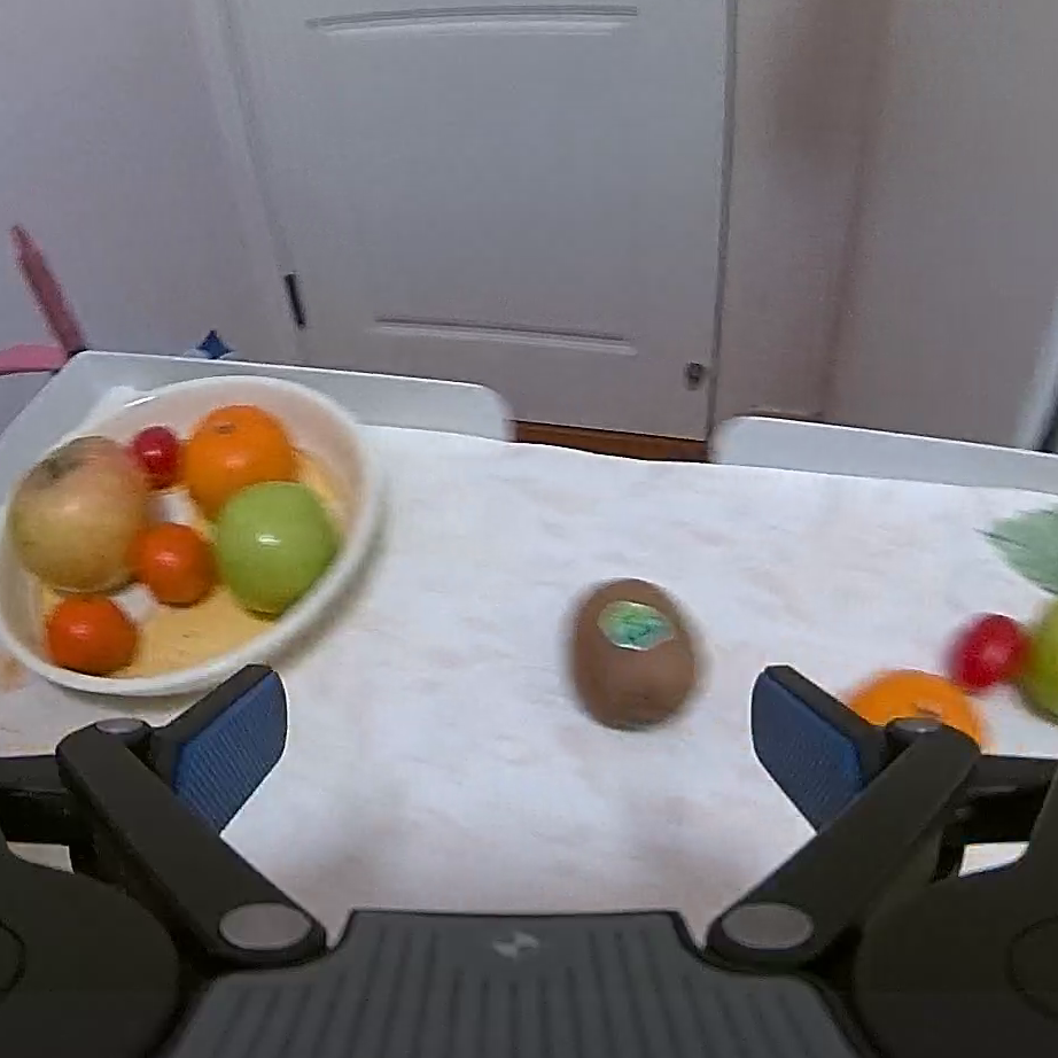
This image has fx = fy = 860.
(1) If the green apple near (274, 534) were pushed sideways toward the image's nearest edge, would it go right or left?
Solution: left
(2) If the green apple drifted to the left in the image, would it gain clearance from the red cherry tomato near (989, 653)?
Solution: yes
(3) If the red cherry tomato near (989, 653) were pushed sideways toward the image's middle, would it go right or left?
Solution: left
